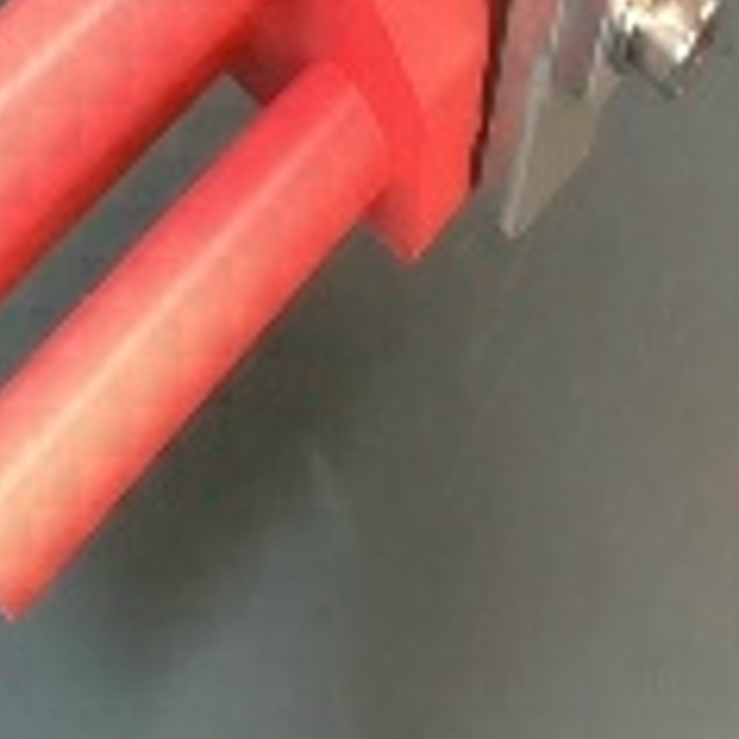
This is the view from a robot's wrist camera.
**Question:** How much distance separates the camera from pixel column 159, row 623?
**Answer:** 16.8 centimeters

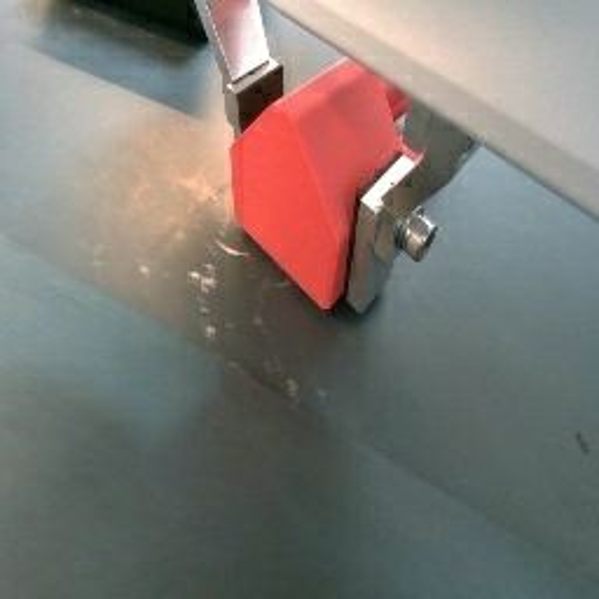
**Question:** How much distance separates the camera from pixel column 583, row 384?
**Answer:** 13.0 centimeters

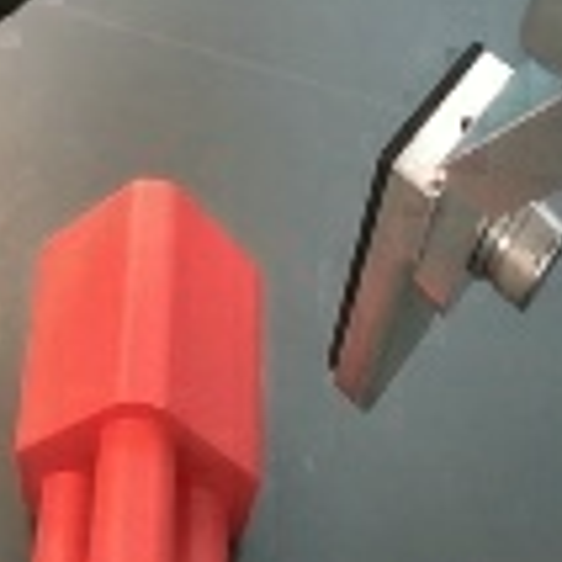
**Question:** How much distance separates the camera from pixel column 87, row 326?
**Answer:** 16.7 centimeters

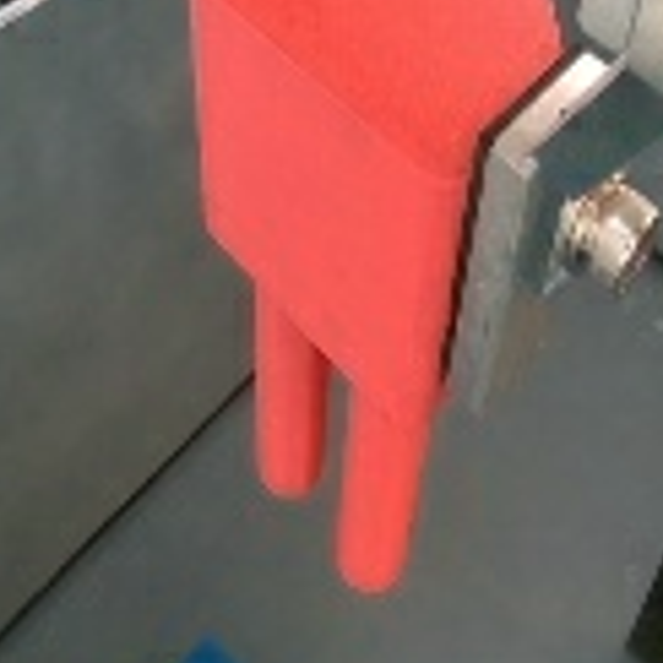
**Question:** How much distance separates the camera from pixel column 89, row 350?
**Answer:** 48.7 centimeters

